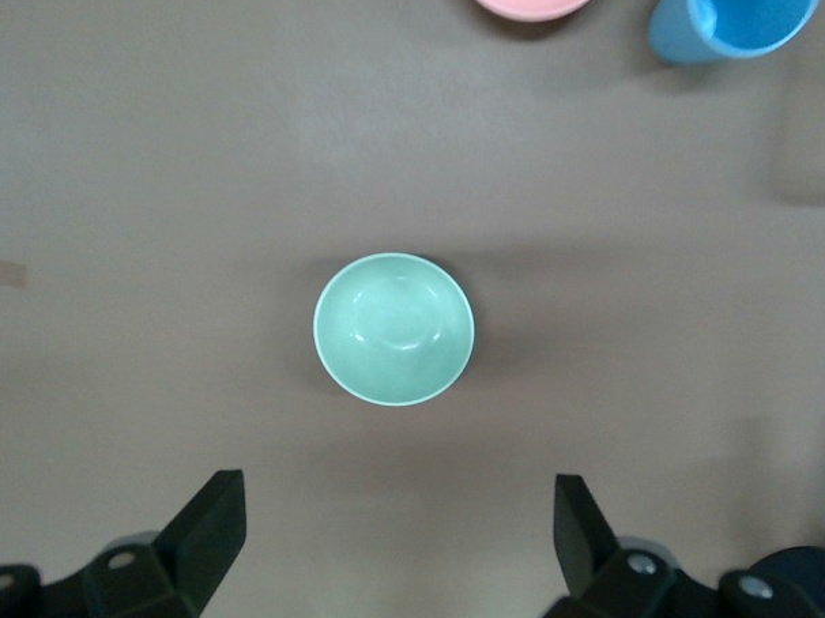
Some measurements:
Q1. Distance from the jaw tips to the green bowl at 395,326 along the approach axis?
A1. 33.0 centimeters

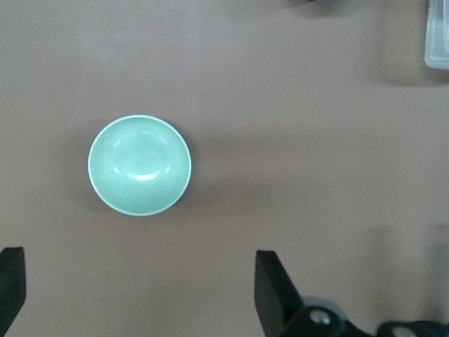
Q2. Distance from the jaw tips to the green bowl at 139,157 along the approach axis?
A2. 39.4 centimeters

